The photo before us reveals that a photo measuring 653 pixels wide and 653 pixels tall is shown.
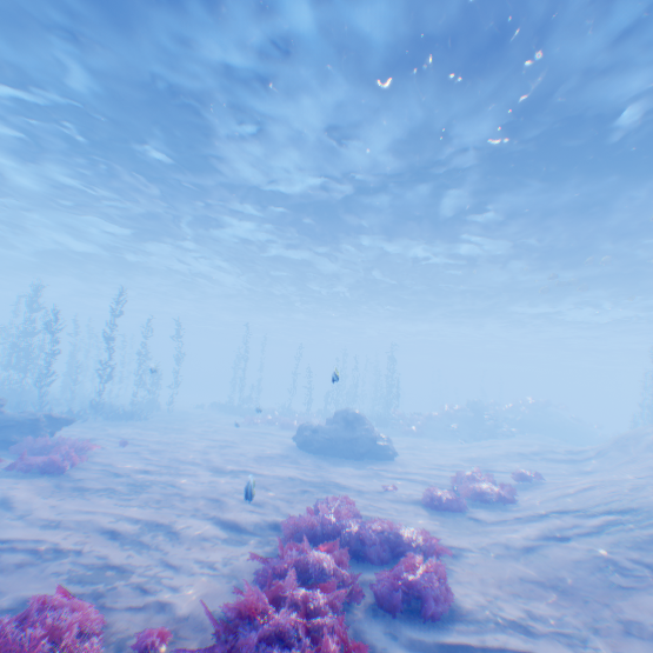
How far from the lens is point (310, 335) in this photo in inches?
2775

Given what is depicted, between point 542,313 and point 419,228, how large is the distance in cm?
2306

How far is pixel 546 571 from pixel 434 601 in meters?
2.89

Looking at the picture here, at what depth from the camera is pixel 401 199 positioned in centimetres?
1874

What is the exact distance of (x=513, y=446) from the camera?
2124 centimetres

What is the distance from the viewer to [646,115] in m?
12.2

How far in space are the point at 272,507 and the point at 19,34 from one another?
15.7 meters

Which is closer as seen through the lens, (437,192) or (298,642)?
(298,642)

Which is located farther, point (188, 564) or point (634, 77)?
point (634, 77)

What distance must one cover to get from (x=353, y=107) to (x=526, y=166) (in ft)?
24.7

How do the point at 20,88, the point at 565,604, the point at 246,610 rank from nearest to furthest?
1. the point at 246,610
2. the point at 565,604
3. the point at 20,88

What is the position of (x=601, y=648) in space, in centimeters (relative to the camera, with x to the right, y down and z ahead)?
(361, 423, 488)

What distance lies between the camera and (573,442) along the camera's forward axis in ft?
115

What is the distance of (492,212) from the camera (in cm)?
1910

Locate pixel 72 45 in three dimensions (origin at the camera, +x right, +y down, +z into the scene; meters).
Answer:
(-7.82, -8.65, 11.72)

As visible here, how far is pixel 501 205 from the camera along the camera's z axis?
722 inches

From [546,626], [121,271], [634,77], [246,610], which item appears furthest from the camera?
[121,271]

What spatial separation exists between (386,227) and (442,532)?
667 inches

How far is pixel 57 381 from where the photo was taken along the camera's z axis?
6064 cm

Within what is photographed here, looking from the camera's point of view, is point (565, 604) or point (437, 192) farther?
point (437, 192)

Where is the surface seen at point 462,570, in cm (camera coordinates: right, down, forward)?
(256, 456, 698)

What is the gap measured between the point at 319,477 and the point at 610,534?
8315mm

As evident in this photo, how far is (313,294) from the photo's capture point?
39396 millimetres
